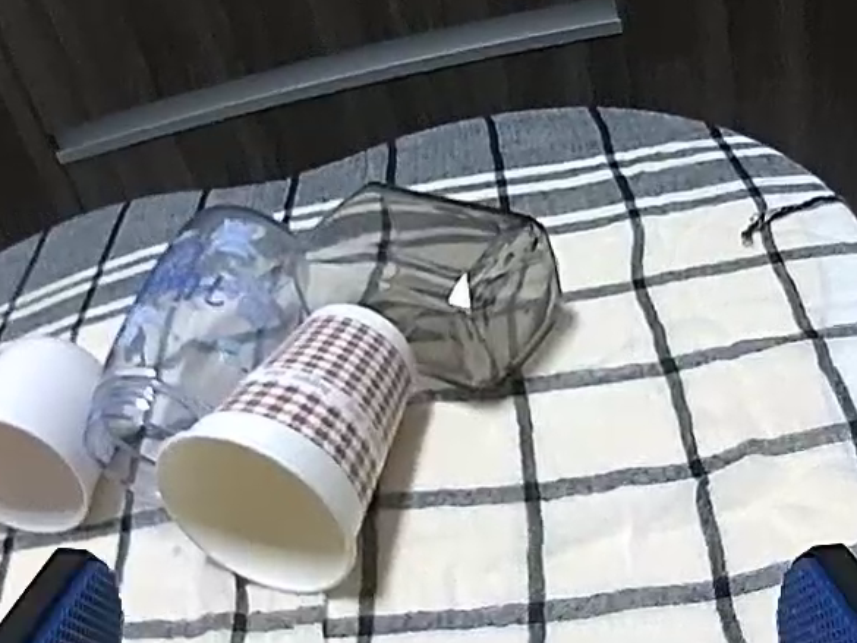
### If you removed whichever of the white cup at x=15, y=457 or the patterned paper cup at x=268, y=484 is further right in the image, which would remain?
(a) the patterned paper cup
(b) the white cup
b

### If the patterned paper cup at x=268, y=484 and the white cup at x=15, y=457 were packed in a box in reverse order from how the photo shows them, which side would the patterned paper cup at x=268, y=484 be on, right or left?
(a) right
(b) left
b

